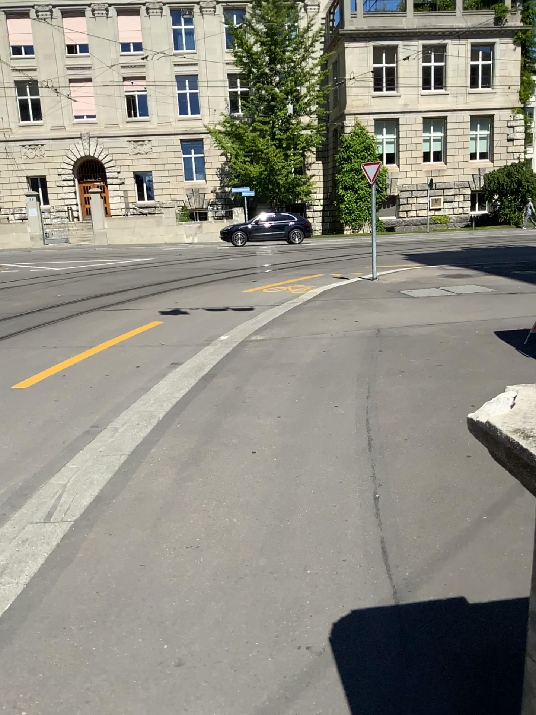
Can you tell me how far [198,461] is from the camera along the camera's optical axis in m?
3.54

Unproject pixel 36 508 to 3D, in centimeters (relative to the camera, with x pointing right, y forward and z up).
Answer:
(-120, 308, -79)

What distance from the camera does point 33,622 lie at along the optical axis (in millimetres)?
2193

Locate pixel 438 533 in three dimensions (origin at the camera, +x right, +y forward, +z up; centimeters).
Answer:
(73, 258, -77)

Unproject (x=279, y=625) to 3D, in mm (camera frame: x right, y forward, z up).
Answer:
(35, 2061, -936)

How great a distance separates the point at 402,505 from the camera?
112 inches

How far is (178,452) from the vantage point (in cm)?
369

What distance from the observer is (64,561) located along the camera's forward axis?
8.54 ft

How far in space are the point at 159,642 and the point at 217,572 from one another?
0.42 metres

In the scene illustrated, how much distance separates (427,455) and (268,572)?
140 cm

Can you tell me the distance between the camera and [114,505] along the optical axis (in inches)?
121

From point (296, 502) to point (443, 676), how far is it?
1.22m

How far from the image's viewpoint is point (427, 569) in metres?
2.33

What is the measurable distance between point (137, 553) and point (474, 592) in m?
1.40

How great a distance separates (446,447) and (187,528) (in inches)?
63.4

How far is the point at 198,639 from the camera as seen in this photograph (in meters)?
2.02

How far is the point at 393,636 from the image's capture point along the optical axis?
6.49 ft
